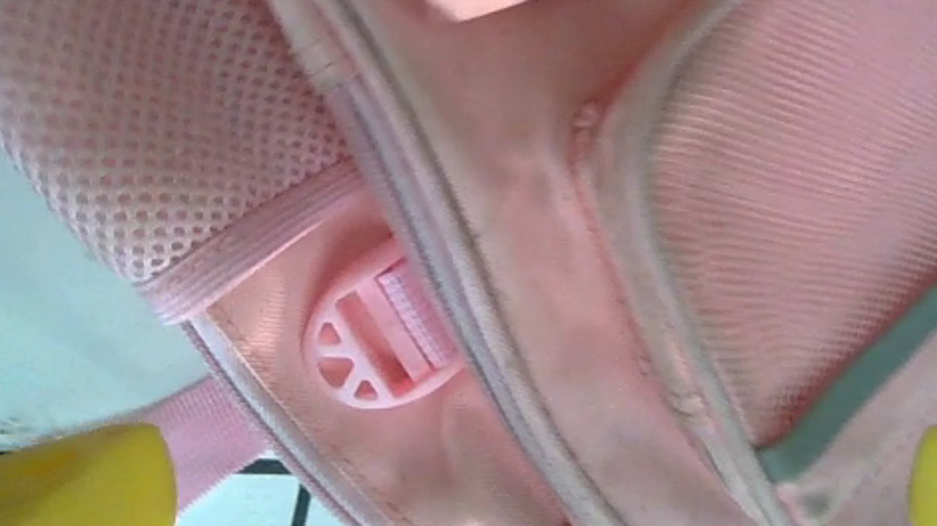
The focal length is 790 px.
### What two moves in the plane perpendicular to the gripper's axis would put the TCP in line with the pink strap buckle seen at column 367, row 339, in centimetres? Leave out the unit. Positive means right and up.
[-3.6, -3.5]

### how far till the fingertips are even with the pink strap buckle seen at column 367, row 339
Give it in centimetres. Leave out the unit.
6.8

